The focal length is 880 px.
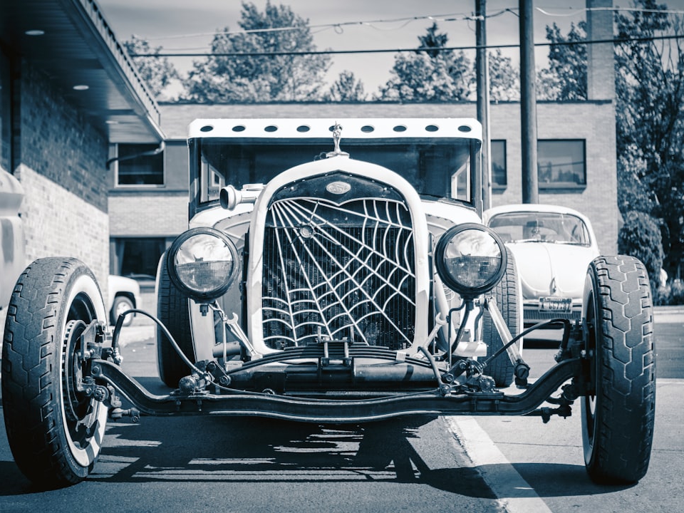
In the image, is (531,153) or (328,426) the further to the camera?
(531,153)

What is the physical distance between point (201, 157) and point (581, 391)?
3.40 m

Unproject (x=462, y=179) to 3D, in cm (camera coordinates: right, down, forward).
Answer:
(81, -52, 600)

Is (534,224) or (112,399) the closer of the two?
(112,399)

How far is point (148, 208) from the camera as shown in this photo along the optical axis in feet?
86.8

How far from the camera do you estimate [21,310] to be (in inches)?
142

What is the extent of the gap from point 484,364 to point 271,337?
130cm

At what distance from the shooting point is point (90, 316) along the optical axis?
163 inches

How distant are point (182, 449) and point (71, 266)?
53.1 inches

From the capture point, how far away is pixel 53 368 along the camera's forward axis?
11.7 ft

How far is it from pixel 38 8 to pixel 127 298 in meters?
9.01

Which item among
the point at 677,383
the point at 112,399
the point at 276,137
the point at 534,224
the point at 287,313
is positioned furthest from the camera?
the point at 534,224

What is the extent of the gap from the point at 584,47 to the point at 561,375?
5044cm

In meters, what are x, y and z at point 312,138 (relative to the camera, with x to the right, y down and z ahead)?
(-0.20, -0.82, 6.12)

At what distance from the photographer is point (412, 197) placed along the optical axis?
465 centimetres

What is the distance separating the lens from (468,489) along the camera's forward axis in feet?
12.7

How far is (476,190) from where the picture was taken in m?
6.06

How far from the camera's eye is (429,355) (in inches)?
155

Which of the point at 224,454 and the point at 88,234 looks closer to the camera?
the point at 224,454

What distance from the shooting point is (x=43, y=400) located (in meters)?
3.50

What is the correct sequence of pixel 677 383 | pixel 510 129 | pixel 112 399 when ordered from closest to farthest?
pixel 112 399 → pixel 677 383 → pixel 510 129

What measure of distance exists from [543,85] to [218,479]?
54.1 meters

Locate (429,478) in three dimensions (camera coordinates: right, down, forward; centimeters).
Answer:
(40, 102, 406)
